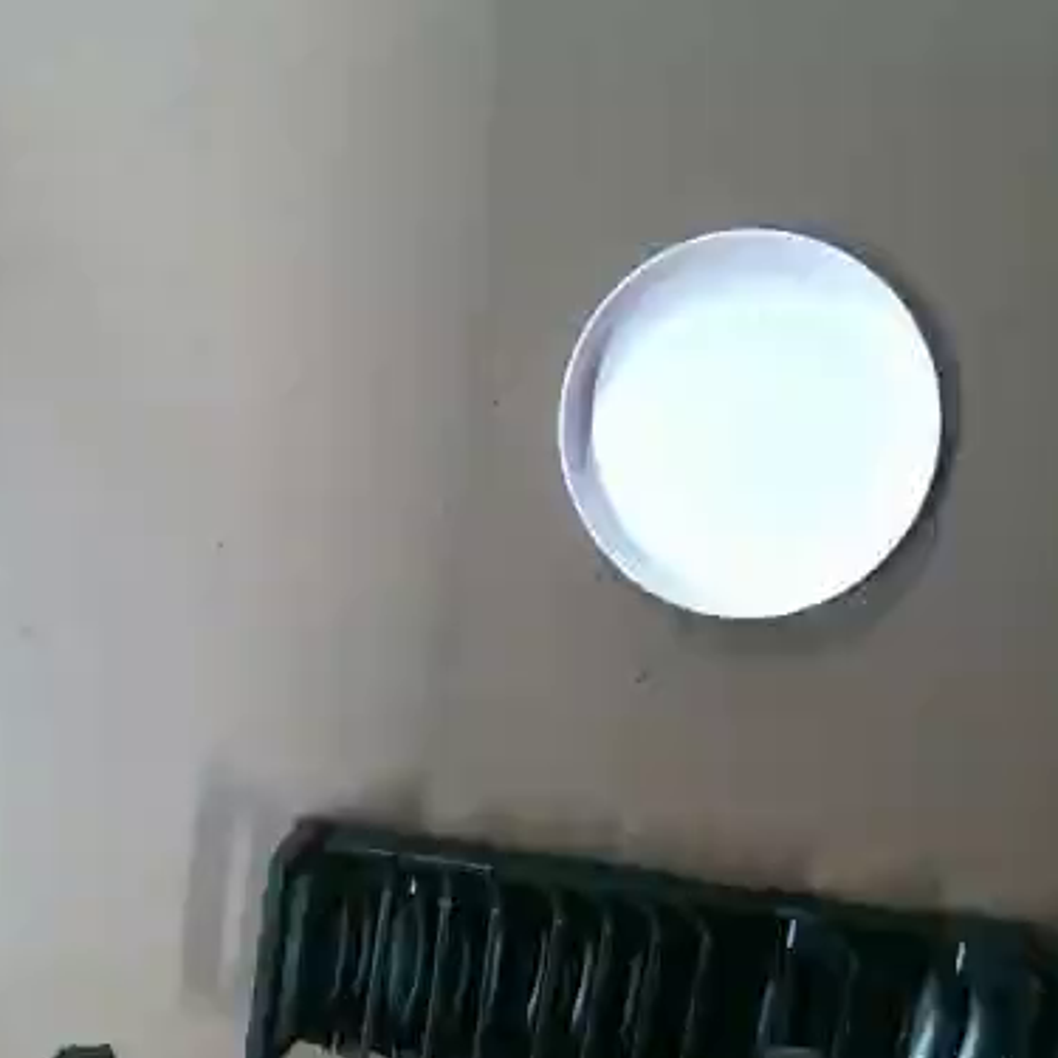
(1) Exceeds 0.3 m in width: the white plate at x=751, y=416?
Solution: Nope.
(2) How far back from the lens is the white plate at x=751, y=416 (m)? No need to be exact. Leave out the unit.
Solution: 0.55
